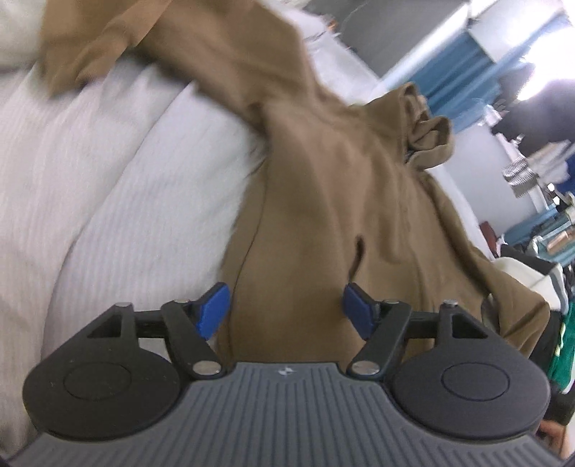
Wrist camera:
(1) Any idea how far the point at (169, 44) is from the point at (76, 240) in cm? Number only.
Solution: 25.6
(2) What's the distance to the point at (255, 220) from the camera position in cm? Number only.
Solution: 23.9
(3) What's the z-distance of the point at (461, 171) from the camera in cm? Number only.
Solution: 217.0
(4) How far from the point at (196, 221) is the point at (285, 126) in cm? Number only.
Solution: 14.9
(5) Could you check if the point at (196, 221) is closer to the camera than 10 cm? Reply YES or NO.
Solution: NO
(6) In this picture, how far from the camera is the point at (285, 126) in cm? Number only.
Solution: 28.7
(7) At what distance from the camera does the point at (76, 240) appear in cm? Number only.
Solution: 13.9
